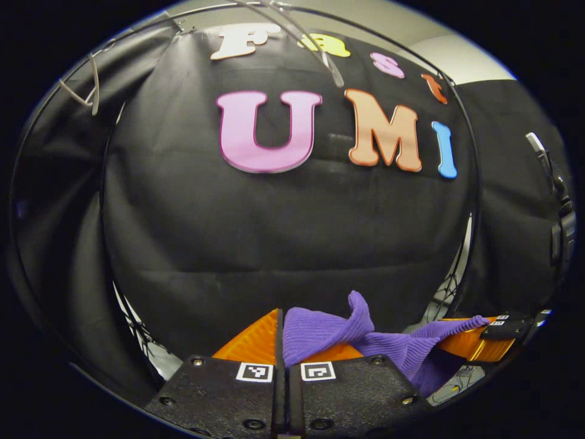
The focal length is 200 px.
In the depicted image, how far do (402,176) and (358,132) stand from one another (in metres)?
0.213

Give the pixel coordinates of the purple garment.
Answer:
(323,332)

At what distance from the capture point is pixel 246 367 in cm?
5.8

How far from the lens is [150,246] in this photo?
0.381 meters

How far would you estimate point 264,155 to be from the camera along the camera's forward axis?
0.467 metres

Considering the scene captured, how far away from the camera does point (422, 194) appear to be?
0.560 m

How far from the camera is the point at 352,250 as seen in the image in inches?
19.89

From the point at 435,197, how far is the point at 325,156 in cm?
45.5

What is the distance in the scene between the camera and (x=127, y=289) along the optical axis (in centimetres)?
35.1

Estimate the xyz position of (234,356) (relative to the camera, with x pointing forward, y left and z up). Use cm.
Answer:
(7.2, 2.9, -7.9)

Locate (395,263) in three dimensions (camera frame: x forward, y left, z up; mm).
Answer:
(535, -324, -153)

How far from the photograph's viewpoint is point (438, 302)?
2.946ft

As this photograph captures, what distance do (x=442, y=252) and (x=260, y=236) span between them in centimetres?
69.1

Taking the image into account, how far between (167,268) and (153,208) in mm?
170

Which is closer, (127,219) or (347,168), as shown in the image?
(127,219)

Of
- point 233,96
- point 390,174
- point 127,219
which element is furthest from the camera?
point 390,174

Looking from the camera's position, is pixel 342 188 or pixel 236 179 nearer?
pixel 236 179

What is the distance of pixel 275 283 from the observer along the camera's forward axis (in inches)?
18.20
